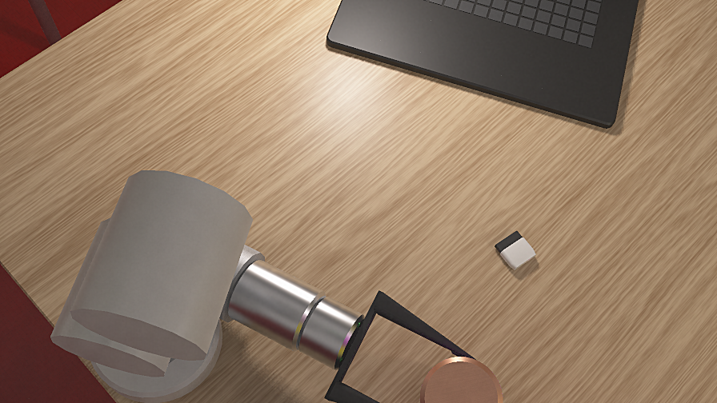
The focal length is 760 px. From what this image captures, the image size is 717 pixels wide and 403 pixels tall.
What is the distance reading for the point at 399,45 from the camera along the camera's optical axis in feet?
3.003

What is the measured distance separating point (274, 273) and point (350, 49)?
33.3 centimetres

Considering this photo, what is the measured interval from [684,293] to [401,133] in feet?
1.158

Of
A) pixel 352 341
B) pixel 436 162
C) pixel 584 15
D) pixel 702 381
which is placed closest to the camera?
pixel 352 341

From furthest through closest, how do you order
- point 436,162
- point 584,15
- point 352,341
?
point 584,15
point 436,162
point 352,341

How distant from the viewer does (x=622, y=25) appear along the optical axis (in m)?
0.950

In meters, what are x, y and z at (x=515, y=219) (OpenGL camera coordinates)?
(0.173, -0.020, -0.839)

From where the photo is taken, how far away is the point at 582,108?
0.893m

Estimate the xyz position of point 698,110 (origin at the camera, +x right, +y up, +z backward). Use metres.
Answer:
(0.408, 0.109, -0.917)

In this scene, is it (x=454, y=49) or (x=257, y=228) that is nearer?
(x=257, y=228)

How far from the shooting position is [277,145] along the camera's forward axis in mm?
860

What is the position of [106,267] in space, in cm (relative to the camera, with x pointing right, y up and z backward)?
(-16.3, -4.3, -49.3)

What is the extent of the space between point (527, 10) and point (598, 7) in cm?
9.1

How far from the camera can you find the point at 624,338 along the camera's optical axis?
78.8cm

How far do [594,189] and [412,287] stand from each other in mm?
243

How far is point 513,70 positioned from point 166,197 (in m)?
0.531

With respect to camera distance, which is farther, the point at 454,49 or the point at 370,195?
the point at 454,49

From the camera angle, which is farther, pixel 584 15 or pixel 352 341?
pixel 584 15

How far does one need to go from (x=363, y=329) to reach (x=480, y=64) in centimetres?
38.4

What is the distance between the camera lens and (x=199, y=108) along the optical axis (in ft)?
2.870

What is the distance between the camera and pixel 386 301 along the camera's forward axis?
680 mm

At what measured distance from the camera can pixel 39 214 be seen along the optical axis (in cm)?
80.7

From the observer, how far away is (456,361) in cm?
61.7
